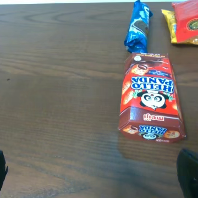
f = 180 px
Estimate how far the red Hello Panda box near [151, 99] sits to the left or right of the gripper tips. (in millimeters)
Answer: 79 mm right
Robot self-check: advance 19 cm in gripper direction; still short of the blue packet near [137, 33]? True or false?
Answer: True
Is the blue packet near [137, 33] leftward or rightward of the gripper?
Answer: Right
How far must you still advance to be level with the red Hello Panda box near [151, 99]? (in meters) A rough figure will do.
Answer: 0.14 m
